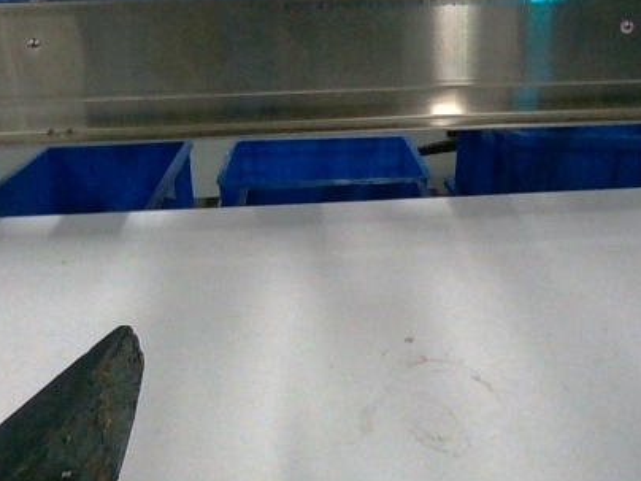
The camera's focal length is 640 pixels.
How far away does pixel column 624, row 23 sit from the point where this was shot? 44.0cm
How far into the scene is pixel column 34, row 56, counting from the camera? 43.5cm
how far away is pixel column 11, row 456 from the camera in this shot 7.4cm
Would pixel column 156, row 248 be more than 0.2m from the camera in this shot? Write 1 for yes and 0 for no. 1
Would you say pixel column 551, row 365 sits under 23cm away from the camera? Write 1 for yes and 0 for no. 0
